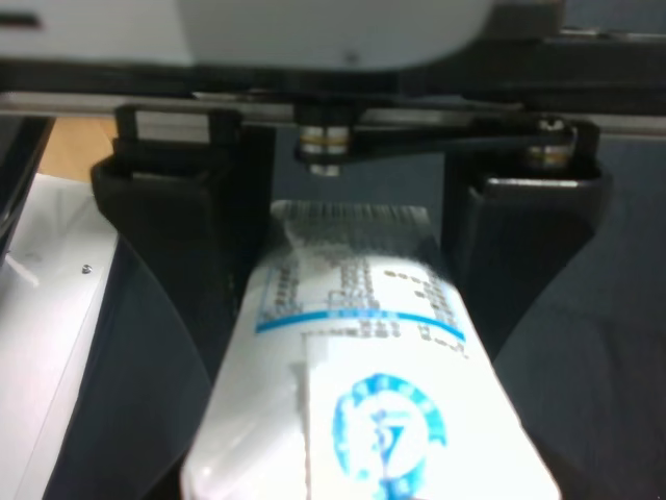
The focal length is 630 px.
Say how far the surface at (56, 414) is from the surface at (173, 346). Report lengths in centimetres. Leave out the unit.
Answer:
17.3
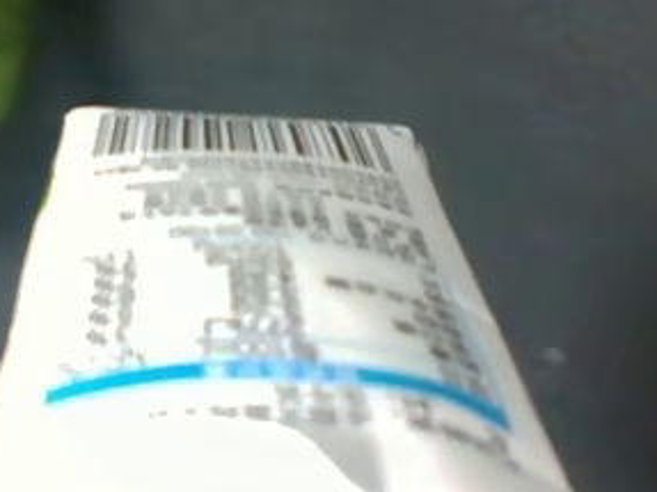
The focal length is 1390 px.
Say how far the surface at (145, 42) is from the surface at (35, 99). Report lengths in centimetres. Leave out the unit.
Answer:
3.0
